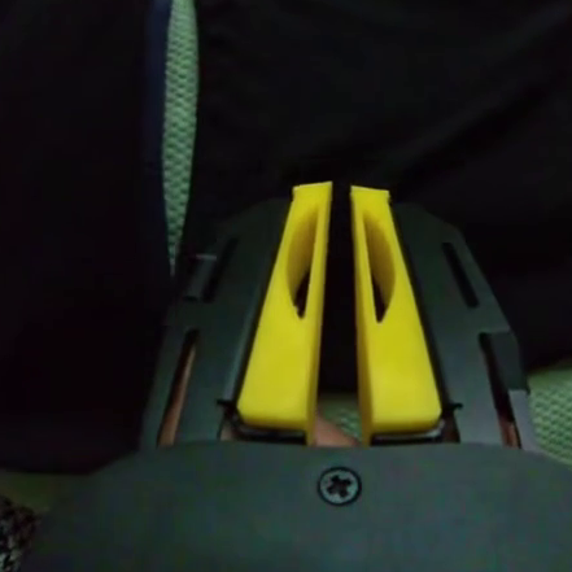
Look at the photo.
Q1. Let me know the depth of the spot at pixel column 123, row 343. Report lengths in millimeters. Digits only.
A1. 235

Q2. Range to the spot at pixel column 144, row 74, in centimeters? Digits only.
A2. 21.4

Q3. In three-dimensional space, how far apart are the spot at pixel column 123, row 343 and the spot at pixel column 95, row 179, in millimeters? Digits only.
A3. 105

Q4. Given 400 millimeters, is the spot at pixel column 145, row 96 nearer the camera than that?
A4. Yes.

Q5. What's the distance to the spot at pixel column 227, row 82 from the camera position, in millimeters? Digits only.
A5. 260

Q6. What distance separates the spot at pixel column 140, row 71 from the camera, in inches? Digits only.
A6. 8.3

